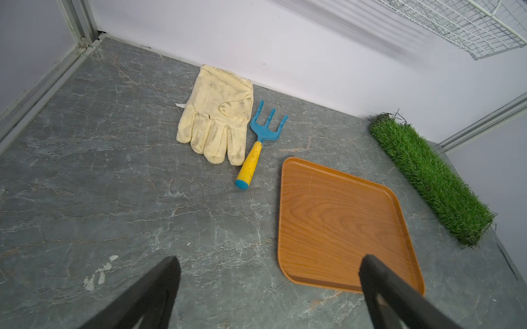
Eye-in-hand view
(1) If a horizontal line sweeps up the photo from its bottom edge, which would it touch first, the yellow handle or the cream work glove?
Solution: the yellow handle
(2) Reading the photo as a north-up map, which of the cream work glove or the yellow handle would you reach first when walking in from its northern edge?
Solution: the cream work glove
